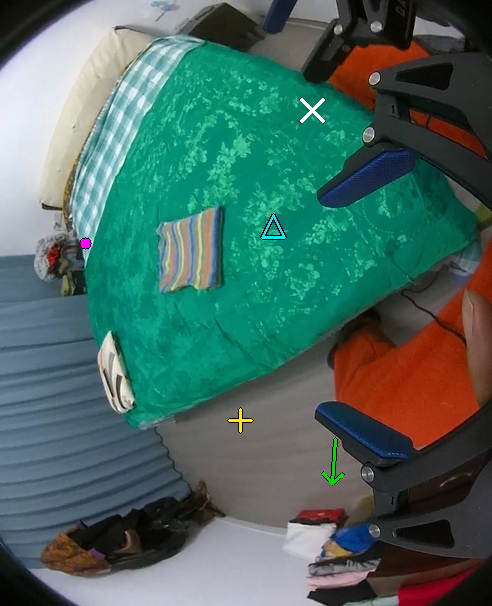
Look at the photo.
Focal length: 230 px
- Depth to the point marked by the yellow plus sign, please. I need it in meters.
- About 1.255m
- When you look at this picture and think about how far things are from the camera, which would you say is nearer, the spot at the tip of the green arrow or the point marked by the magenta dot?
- The spot at the tip of the green arrow
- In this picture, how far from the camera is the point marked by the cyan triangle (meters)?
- About 0.421m
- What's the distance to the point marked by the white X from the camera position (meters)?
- About 0.320m
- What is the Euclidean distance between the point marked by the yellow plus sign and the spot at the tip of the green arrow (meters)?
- About 0.650m
